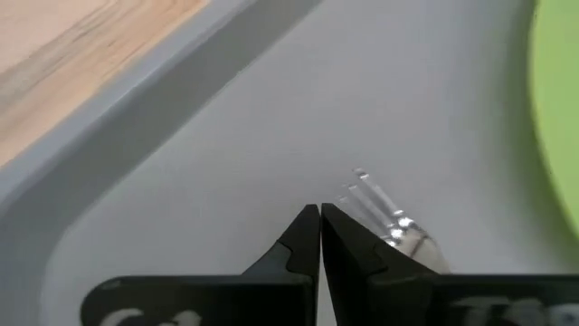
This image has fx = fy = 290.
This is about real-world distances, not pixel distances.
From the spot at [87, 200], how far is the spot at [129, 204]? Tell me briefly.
The distance is about 1.5 cm.
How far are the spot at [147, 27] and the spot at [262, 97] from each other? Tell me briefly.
Just about 5.8 cm.
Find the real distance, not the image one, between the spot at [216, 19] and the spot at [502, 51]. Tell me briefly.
About 15.0 cm.
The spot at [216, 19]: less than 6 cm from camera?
no
